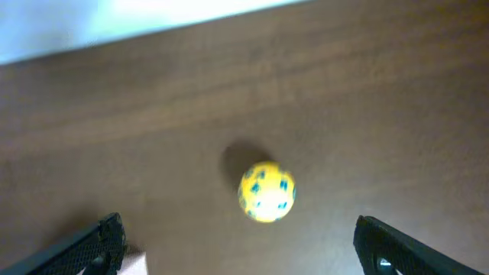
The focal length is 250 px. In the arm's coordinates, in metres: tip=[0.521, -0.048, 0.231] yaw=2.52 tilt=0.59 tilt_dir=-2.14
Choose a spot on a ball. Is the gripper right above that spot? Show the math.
Ball: pixel (267, 186)
Where the gripper would land: (249, 194)
Error right in the image ≈ 0.020 m
Error up in the image ≈ 0.010 m
Image right, in the arm's axes = (cos(yaw), sin(yaw)) = (cos(2.52), sin(2.52)) = (-0.813, 0.582)
Image up, in the arm's axes = (-sin(yaw), cos(yaw)) = (-0.582, -0.813)
Move = error right × image right + error up × image up = 0.020 × (-0.813, 0.582) + 0.010 × (-0.582, -0.813) = (-0.022, 0.004) m
Target = tip + move = (0.521, -0.048) + (-0.022, 0.004) = (0.499, -0.044) m
Length of the move = √((-0.022)² + 0.004²) = 0.022 m
Lined up (within 0.02 m)? 0.022 ≥ 0.02, so no
